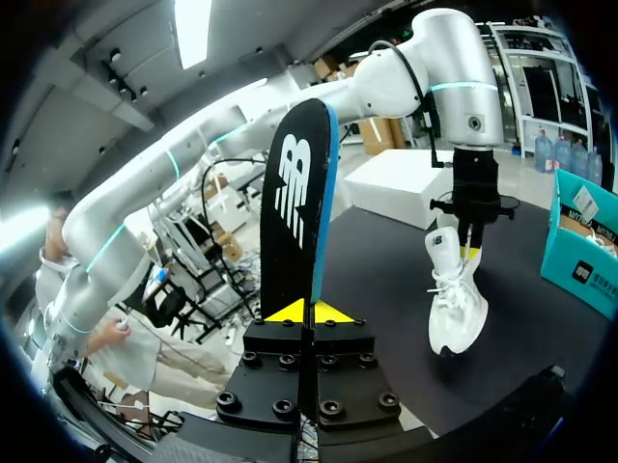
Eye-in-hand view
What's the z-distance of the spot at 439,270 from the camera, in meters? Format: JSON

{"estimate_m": 0.27}

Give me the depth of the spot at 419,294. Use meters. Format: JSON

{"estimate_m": 0.42}

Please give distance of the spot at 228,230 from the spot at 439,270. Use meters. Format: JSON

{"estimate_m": 3.77}

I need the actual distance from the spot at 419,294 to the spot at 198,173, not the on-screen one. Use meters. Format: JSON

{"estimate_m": 1.48}

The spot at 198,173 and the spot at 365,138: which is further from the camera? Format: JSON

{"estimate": "spot at 365,138"}

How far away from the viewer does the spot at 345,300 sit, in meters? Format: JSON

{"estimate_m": 0.53}

